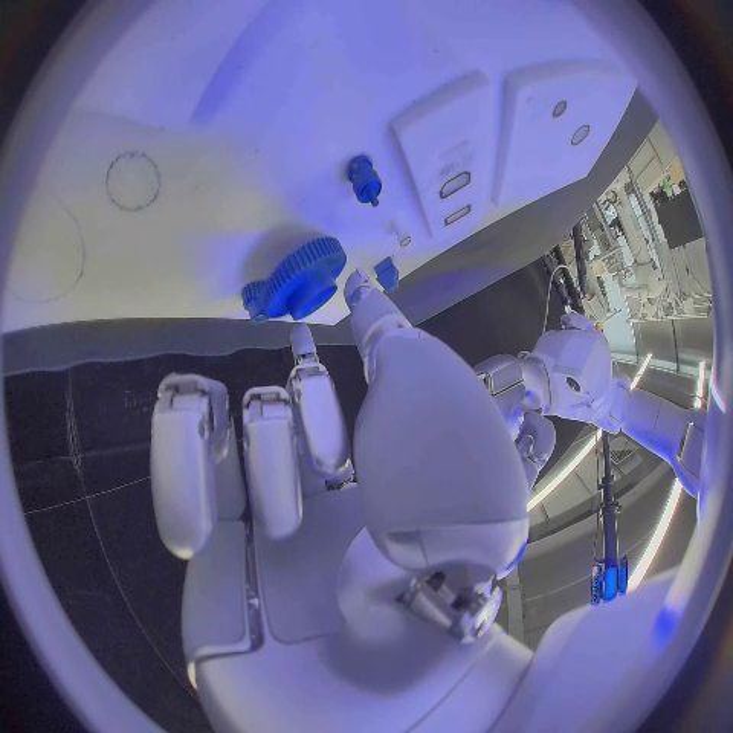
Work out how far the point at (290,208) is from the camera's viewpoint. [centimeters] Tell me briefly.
The point at (290,208) appears at a camera distance of 9.3 cm.
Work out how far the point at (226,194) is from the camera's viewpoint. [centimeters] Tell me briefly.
The point at (226,194) appears at a camera distance of 6.7 cm.
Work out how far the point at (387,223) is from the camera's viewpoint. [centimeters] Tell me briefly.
The point at (387,223) appears at a camera distance of 13.9 cm.
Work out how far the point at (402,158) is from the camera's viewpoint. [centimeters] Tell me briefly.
The point at (402,158) appears at a camera distance of 8.7 cm.
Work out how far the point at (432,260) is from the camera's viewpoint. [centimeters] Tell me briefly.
The point at (432,260) appears at a camera distance of 23.0 cm.
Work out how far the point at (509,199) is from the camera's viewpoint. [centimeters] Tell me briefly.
The point at (509,199) appears at a camera distance of 13.7 cm.
